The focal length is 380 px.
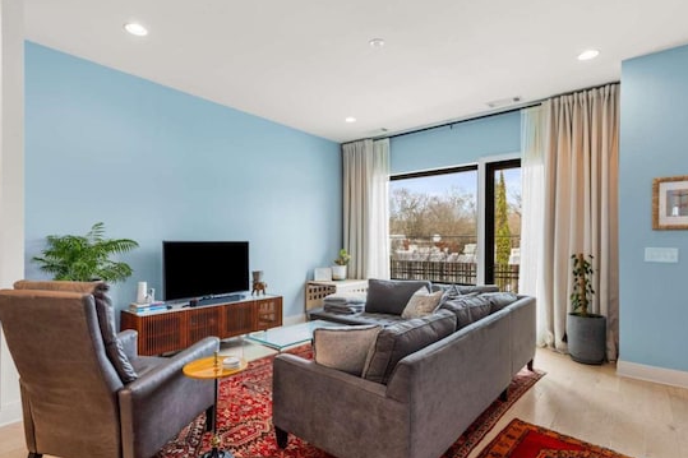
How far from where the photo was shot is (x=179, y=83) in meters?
3.94

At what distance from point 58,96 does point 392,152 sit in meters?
4.27

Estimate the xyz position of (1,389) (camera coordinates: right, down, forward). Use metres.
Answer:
(-2.28, 1.07, 2.36)

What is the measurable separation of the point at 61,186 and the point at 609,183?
5.30 m

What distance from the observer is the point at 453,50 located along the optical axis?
11.0ft

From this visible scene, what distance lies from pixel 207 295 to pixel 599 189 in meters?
4.37

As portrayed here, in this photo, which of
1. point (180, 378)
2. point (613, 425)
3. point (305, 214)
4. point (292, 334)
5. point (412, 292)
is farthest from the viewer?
point (305, 214)

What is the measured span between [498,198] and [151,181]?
4215 mm

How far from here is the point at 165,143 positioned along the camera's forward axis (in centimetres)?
401

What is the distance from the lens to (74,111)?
3.34 metres

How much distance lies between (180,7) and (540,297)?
4.52m

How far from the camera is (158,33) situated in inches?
118

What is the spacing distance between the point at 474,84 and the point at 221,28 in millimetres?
2555

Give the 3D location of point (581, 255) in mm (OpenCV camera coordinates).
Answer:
(2485, 291, 4105)

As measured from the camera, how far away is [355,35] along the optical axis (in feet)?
10.1

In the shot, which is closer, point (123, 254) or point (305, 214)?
point (123, 254)

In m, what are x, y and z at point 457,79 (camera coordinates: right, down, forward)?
(1.13, -1.49, 3.95)

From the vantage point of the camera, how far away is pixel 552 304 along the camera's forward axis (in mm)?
4403

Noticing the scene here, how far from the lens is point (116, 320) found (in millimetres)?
3559

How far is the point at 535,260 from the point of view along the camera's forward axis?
4.56 m

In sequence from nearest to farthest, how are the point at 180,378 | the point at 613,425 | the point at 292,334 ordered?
the point at 180,378
the point at 613,425
the point at 292,334

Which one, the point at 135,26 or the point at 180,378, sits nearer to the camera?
the point at 180,378

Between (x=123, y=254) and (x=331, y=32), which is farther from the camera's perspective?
(x=123, y=254)
